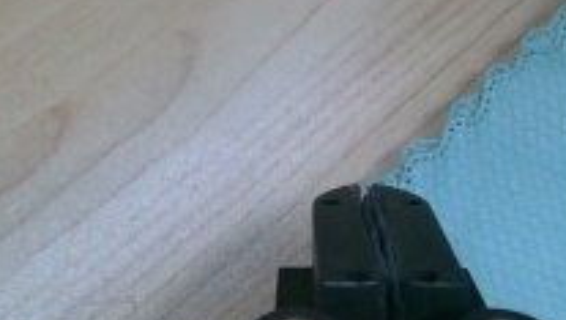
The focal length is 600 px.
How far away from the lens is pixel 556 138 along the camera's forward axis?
125 millimetres

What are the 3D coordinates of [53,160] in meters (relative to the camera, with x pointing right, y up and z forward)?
(-0.046, 0.000, 0.121)

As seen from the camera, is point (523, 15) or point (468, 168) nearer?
point (468, 168)

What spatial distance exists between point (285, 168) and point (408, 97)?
35 millimetres

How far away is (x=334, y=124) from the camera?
0.13 metres

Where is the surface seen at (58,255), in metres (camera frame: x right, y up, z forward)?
(-0.042, -0.018, 0.112)

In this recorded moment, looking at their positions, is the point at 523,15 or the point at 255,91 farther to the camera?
the point at 523,15

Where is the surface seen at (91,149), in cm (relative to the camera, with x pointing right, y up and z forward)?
(-3.9, 0.2, 12.3)

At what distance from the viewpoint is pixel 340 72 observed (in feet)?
0.46

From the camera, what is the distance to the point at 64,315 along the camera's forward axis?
4.23 inches

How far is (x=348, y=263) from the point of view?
7.9 cm

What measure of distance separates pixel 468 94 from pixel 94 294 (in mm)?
92

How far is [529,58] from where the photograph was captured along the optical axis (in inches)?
5.39

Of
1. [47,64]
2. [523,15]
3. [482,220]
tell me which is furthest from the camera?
[523,15]

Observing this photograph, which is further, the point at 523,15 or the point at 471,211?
the point at 523,15

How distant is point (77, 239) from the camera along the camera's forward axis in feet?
0.37

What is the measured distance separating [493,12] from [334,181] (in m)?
0.07

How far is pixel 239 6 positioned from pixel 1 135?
0.06 m

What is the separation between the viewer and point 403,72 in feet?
0.47

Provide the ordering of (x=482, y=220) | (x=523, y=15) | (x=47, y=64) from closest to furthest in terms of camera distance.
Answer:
(x=482, y=220), (x=47, y=64), (x=523, y=15)

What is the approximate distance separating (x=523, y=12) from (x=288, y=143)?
0.250ft

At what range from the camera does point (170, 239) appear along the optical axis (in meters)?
0.12
